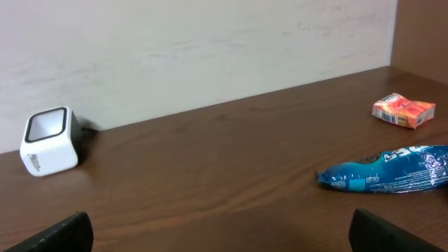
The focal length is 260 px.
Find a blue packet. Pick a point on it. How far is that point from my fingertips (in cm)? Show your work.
Where the fingertips would meet: pixel (216, 235), depth ~ 9.5 cm
Blue packet: pixel (415, 168), depth ~ 29.5 cm
Forward = object depth - fingertip depth = 29.5 - 9.5 = 20.0 cm
Right of the fingertips ~ 23.0 cm
Down from the fingertips ~ -0.3 cm
Total distance = sqrt(forward**2 + right**2 + down**2) = sqrt(20.0**2 + 23.0**2 + (-0.3)**2) = 30.5 cm
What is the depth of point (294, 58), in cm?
61.8
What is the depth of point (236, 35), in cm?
56.7
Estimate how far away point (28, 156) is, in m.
0.45
